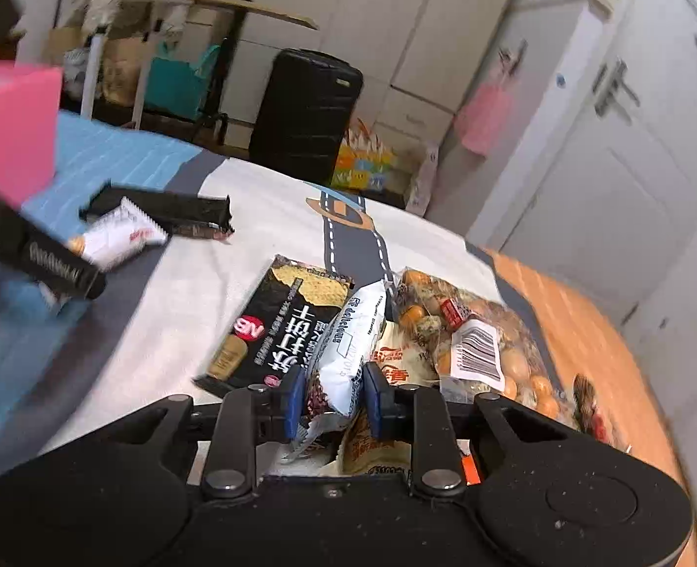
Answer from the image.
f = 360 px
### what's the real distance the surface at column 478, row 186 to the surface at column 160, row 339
1242 mm.

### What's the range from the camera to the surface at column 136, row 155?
334 mm.

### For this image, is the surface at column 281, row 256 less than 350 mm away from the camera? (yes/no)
Yes.

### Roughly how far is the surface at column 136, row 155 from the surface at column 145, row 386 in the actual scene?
291 mm.

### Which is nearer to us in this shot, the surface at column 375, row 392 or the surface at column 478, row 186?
The surface at column 375, row 392.

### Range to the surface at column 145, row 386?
155 mm.

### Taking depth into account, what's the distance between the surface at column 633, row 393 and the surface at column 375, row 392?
381 mm.

